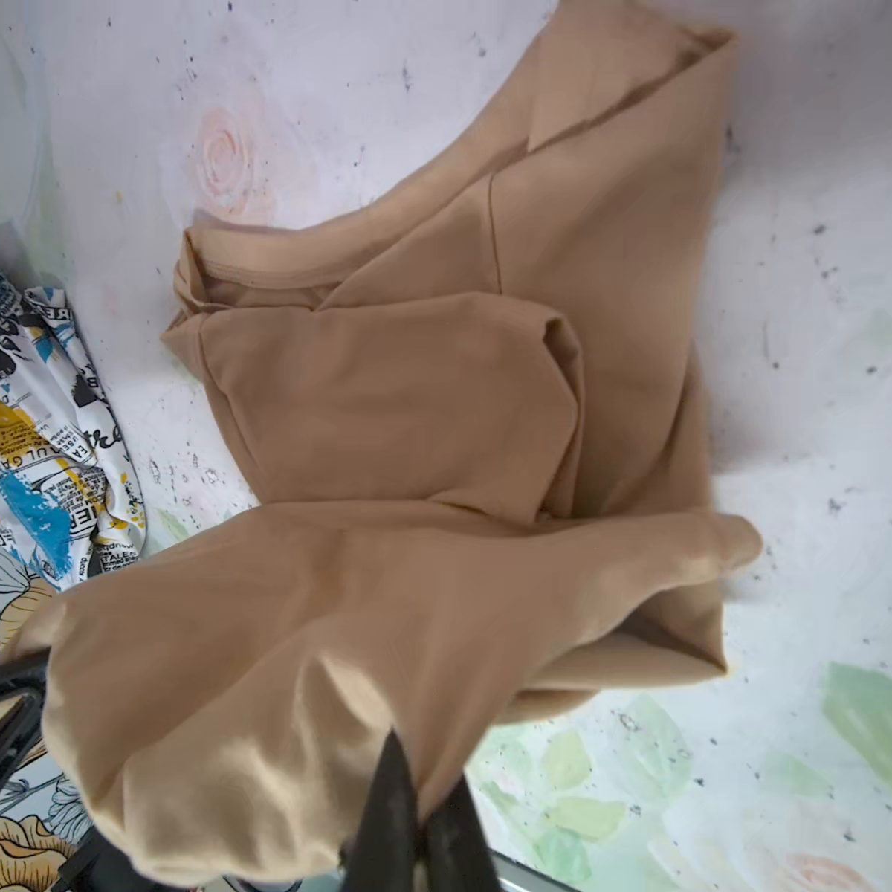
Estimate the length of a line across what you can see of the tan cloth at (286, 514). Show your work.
Physical size ≈ 24.2 cm
Endpoints: (17, 649), (691, 312)
Apparent size = √((691 − 17)² + (649 − 312)²) = 754 px
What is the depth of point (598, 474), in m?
0.163
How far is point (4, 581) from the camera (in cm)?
61.5
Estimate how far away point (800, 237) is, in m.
0.126
